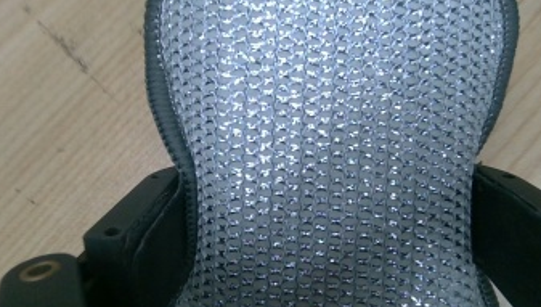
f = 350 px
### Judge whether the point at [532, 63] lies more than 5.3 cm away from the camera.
yes

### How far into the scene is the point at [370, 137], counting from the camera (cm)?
7.8 cm

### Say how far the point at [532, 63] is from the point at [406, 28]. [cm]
5.7 cm

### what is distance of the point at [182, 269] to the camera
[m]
0.081 m

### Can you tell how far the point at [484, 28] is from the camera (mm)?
78 mm

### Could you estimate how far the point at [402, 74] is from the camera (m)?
0.077 m

